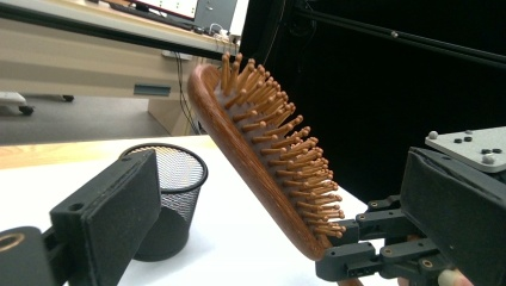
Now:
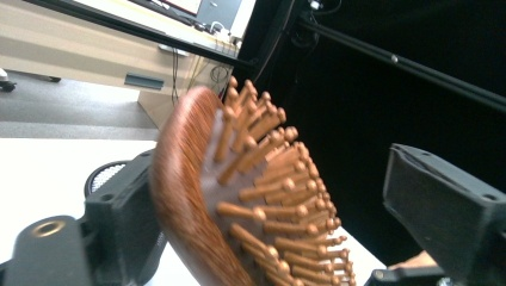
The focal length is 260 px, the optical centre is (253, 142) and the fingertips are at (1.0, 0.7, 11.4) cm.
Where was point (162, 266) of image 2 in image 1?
[191, 238]
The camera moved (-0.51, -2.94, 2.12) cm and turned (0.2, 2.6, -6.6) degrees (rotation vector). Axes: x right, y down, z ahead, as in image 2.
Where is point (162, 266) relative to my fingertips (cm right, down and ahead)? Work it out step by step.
Match in image 1: (191, 238)
Lens distortion: small
Corrected for the turn = (191, 238) rotated by (-0.2, -2.6, 6.6) degrees = (167, 232)
Parallax in y = 232 − 266 = -34 px
Pixels from centre = 232 − 142 = 90 px
Depth = (focal length × move down − pixels from centre × move ahead) / parallax = (260 × (-2.94) − 90 × 2.12) / (-34) = (-764.4 − 190.8) / (-34) = -955.2 / (-34) = 28.1 cm
Right of the camera = (x − centre x) × depth / focal length = (162 − 253) × 28.1 / 260 = -9.8 cm
Down from the camera = (y − centre y) × depth / focal length = (266 − 142) × 28.1 / 260 = 13.4 cm
Offset = (right, down, depth) − fingertips = (-9.8, 13.4, 28.1) − (1.0, 0.7, 11.4) = (-10.8, 12.7, 16.7) cm
If I closed now, would that point be between the fingertips? no
